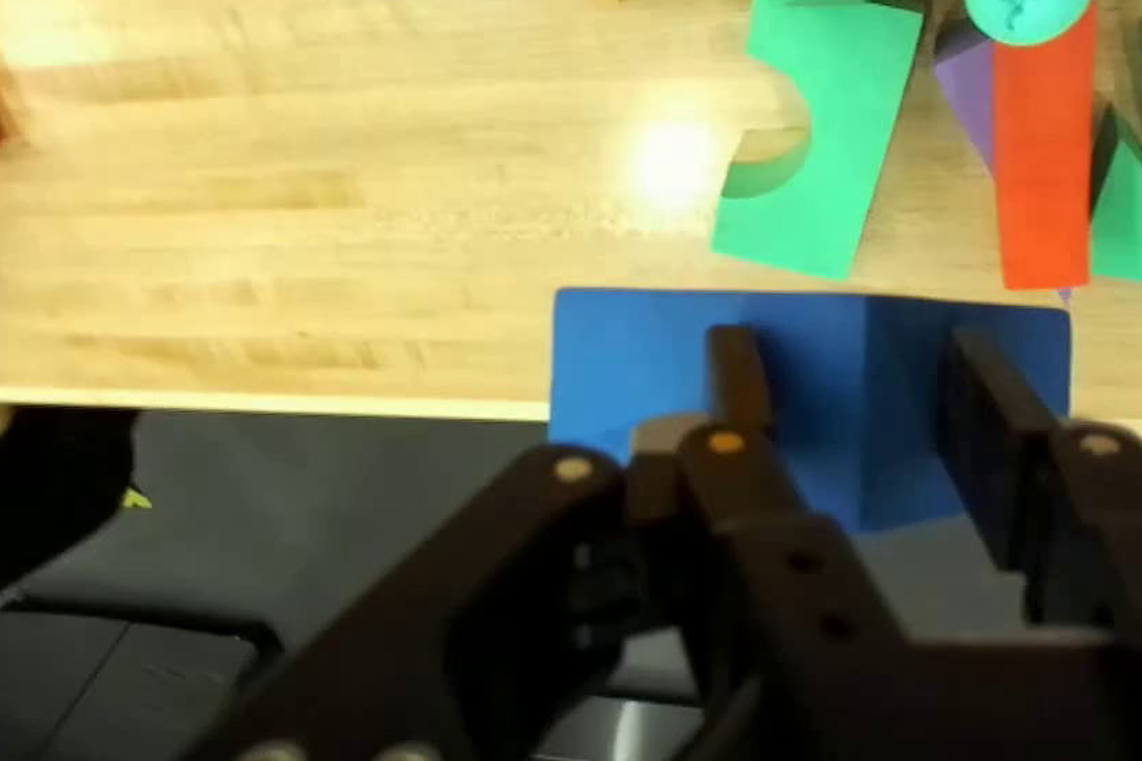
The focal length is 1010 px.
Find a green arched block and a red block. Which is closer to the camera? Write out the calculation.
Green arched block: at (798, 198), depth ≈ 50.7 cm
Red block: at (1043, 76), depth ≈ 40.3 cm
Depths: 40.3 < 50.7
Closer: red block
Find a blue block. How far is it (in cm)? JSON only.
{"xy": [846, 346], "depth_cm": 16.4}
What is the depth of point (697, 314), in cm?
18.1
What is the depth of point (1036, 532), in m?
0.130
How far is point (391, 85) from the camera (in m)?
0.562
